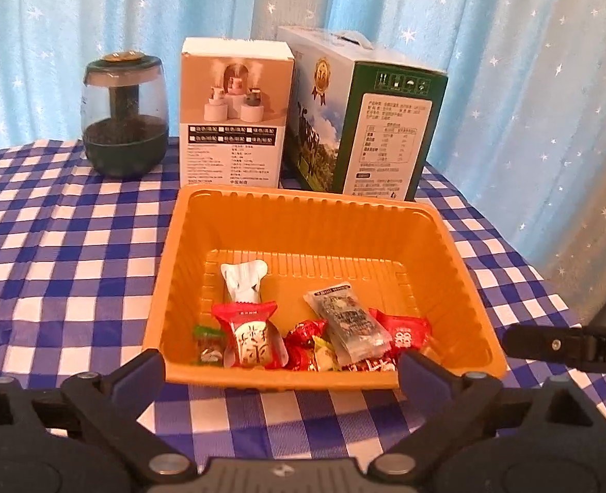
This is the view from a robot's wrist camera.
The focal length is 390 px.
Operator: How far into the scene is the orange plastic tray @ (x=307, y=201), counting from the camera? Round it.
Robot: 15 in.
Operator: does the spot at pixel (x=119, y=437) sit closer to the lens than the dark green jar @ (x=125, y=124) does
Robot: Yes.
Operator: The white packet @ (x=244, y=281) to the white carton @ (x=235, y=113), how far? Round it.
Robot: 9 in.
Operator: How far is the dark green jar @ (x=125, y=124) to the green carton @ (x=369, y=119)? Round it.
Robot: 12 in.
Operator: Find which of the white packet @ (x=244, y=281) and the red packet @ (x=249, y=336) lies farther from the camera.
Robot: The white packet.
Operator: How far from the camera would you say the white carton @ (x=235, y=113) is? Round it.
Robot: 18 in.
